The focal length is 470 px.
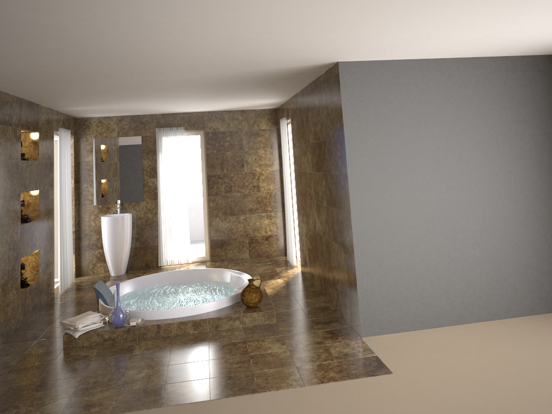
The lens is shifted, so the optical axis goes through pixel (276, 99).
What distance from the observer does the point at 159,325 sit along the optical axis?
446cm

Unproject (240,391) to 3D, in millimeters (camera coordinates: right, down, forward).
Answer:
(-250, 2069, 3304)

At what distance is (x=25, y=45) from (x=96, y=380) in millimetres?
2615

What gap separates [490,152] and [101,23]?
12.2ft

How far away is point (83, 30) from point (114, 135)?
201 inches

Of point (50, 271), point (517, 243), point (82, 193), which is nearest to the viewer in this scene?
point (517, 243)

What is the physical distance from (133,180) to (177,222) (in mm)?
984

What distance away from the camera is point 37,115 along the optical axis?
19.1 ft

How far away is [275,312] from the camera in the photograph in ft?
15.2

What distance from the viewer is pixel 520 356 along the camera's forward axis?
358cm

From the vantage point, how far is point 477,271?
4373 millimetres

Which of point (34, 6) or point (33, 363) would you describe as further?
point (33, 363)

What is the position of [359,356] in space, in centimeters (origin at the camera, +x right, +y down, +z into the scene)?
(68, 207, 376)

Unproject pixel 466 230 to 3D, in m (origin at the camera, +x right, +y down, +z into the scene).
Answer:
(1.80, 1.24, 4.41)

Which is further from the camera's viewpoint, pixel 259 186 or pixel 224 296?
pixel 259 186

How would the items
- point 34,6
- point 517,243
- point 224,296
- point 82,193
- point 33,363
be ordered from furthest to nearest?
point 82,193 > point 224,296 > point 517,243 > point 33,363 > point 34,6

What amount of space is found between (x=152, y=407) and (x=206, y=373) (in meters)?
0.54

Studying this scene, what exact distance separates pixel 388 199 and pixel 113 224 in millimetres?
4593

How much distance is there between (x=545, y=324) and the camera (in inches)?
164

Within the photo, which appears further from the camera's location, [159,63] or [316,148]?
[316,148]

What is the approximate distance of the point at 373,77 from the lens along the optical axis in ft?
14.7

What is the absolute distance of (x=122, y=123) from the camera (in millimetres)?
7761

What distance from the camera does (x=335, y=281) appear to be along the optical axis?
4.89 metres
